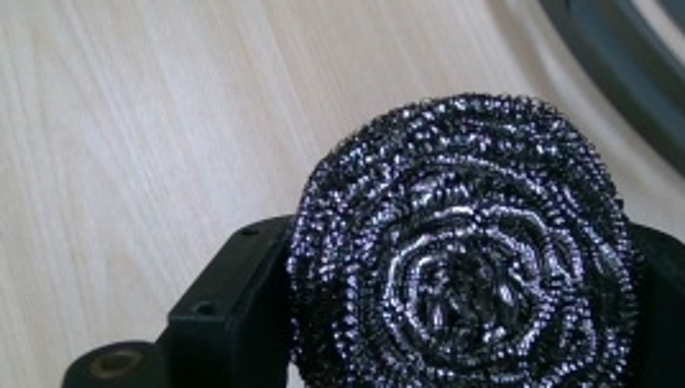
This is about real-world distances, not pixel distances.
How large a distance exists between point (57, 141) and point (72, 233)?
0.107ft

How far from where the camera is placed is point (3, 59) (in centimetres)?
20.7

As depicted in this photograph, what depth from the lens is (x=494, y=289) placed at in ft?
0.217

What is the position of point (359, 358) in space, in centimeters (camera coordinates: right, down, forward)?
(0.2, 2.1, 7.0)

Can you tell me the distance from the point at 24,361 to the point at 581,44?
20.9cm

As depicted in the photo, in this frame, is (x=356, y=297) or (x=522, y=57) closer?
(x=356, y=297)

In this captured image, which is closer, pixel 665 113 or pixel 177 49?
pixel 665 113

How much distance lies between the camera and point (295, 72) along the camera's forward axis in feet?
0.632

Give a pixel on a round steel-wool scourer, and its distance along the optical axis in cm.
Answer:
(463, 279), 6.7 cm

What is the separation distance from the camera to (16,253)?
196mm

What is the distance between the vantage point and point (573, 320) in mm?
65

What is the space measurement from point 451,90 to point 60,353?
0.511ft

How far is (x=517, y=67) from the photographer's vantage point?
18.2 cm

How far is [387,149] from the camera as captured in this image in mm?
74

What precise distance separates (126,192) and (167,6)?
2.63 inches

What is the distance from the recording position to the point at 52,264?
0.637ft

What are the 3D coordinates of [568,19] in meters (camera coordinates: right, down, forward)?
(0.072, -0.055, 0.171)

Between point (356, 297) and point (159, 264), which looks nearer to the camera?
point (356, 297)
